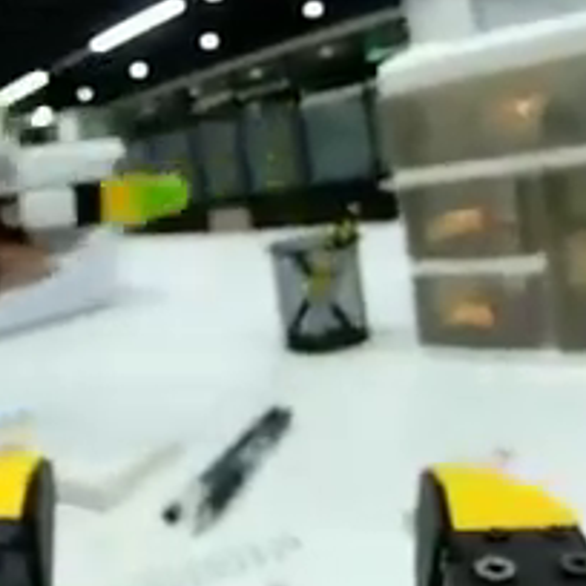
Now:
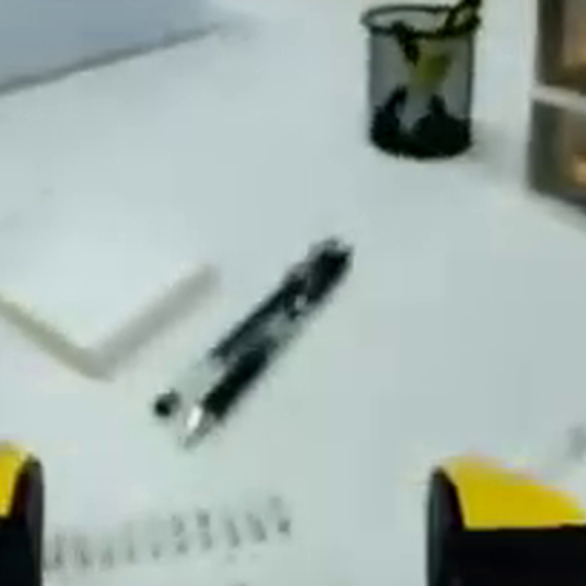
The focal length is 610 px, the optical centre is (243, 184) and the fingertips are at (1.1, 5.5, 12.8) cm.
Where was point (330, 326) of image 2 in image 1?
[287, 456]
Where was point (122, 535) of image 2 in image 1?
[164, 578]
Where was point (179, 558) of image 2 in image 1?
[218, 581]
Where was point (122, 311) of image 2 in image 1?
[117, 461]
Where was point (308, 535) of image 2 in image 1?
[320, 548]
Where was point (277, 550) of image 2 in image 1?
[299, 556]
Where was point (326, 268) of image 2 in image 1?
[274, 423]
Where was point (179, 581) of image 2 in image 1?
out of view
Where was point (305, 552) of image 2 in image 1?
[322, 556]
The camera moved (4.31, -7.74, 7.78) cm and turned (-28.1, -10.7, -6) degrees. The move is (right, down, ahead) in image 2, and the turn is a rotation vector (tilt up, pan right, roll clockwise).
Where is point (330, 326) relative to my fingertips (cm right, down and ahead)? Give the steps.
Same point in image 1: (287, 456)
Lens distortion: too large to triangulate
Estimated depth ≈ 27.9 cm
Right of the camera ≈ 4.1 cm
Down from the camera ≈ 6.7 cm
Offset = (right, down, depth) - fingertips = (4.1, 6.7, 27.9) - (1.1, 5.5, 12.8) = (3.0, 1.2, 15.1) cm
Would closing now pinch that exact spot? no
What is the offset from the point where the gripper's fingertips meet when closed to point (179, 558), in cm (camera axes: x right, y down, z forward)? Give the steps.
Same point in image 1: (218, 581)
Lens distortion: large, but it mostly cancels out here
Without the rotation = (218, 581) rotated by (28.1, 10.7, 6) degrees = (309, 239)
Parallax in y = 239 - 558 = -319 px
Pixels from centre = 239 - 184 = 55 px
Depth = (focal length × move down - pixels from centre × move ahead) / parallax = (610 × (-7.74) - 55 × 7.78) / (-319) = (-4721.4 - 427.9) / (-319) = -5149.3 / (-319) = 16.1 cm
Right of the camera ≈ -2.0 cm
Down from the camera ≈ 11.5 cm
Offset = (right, down, depth) - fingertips = (-2.0, 11.5, 16.1) - (1.1, 5.5, 12.8) = (-3.1, 6.0, 3.3) cm
Would closing now pinch that exact spot? no
